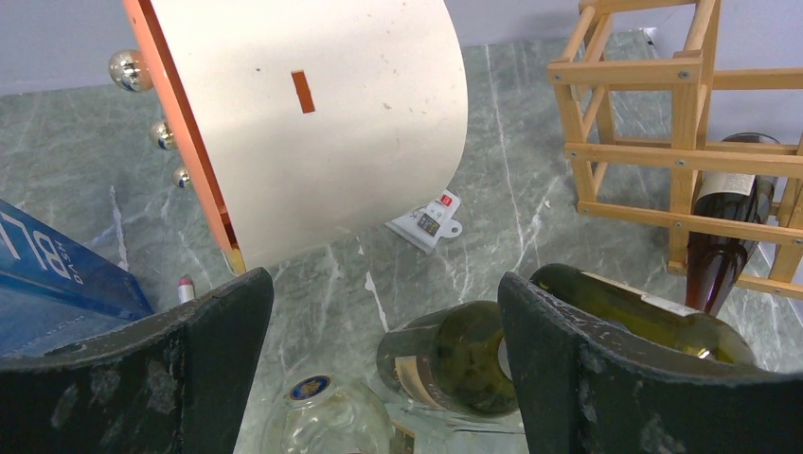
With respect to the gripper, is the blue box seen at (71,297) located on the left or on the right?
Answer:
left
